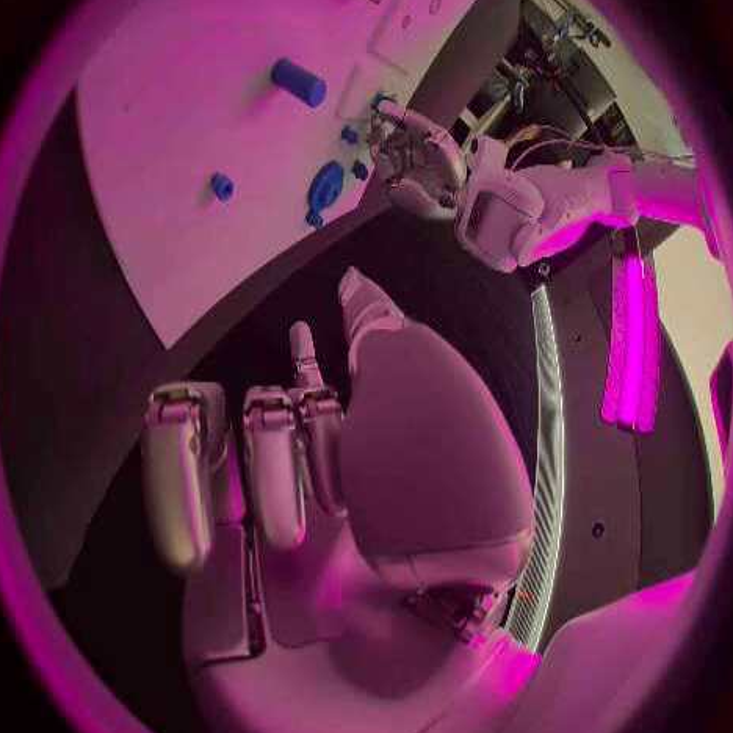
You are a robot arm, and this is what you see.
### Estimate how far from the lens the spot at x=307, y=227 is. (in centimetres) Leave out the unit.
28.9

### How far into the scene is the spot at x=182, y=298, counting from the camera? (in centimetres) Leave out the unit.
14.9

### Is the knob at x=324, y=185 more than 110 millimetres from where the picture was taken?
Yes.

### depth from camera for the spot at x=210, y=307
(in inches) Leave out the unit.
7.9

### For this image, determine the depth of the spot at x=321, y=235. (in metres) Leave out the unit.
0.369

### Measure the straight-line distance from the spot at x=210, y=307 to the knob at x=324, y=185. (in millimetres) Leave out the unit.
184

